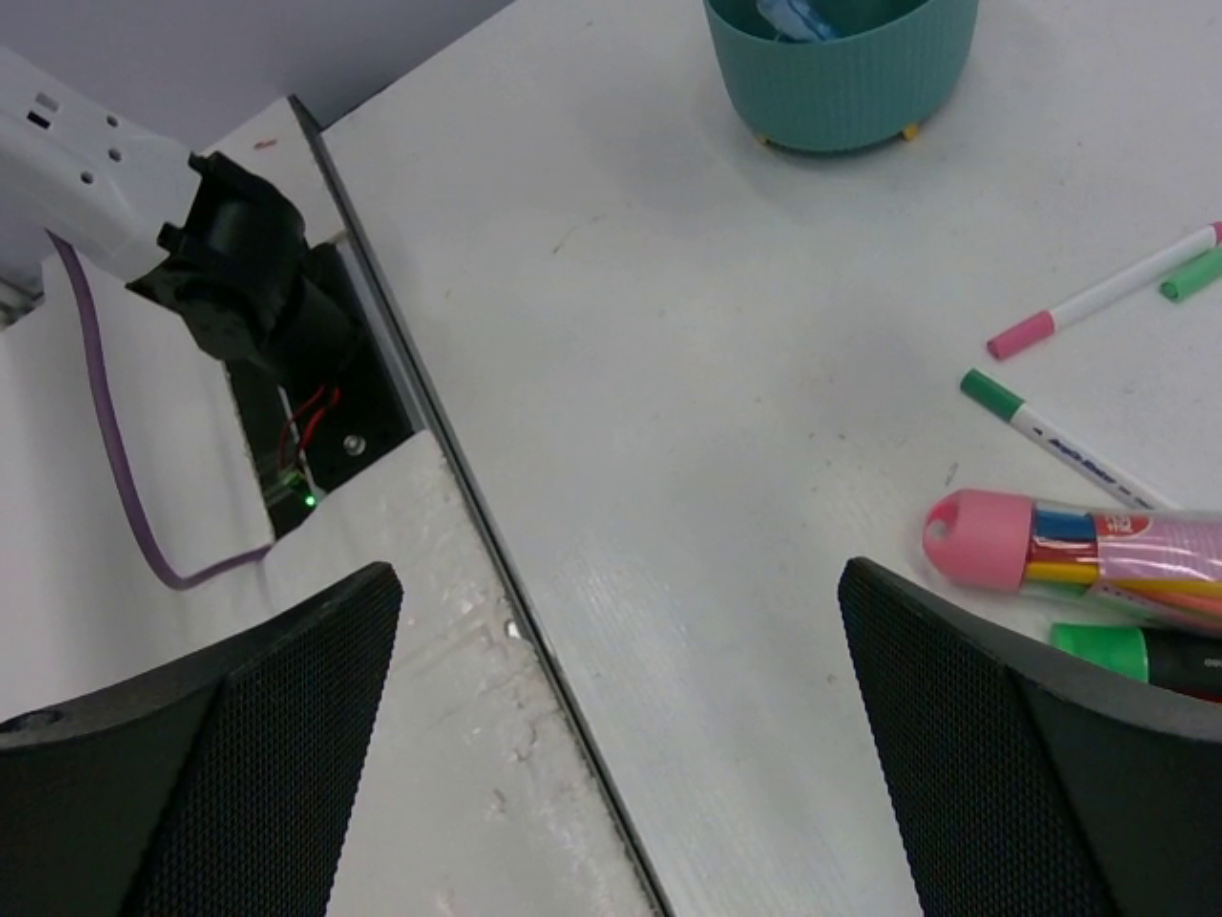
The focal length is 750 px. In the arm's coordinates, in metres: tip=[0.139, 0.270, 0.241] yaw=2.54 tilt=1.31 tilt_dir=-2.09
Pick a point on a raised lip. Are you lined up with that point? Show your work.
Raised lip: at (501, 549)
Going straight down, the gripper lands at: (779, 701)
Offset right in the picture: about -0.149 m
Offset up in the picture: about 0.088 m
Picture right, in the arm's axes = (cos(yaw), sin(yaw)) = (cos(2.54), sin(2.54)) = (-0.824, 0.566)
Picture up, in the arm's axes = (-sin(yaw), cos(yaw)) = (-0.566, -0.824)
Move = offset right * picture right + offset up * picture up = -0.149 * (-0.824, 0.566) + 0.088 * (-0.566, -0.824) = (0.073, -0.157) m
New position = tip + move = (0.139, 0.270) + (0.073, -0.157) = (0.212, 0.113) m
Distance to move = sqrt(0.073^2 + (-0.157)^2) = 0.173 m
Lined up (within 0.02 m)? 0.173 >= 0.02, so no
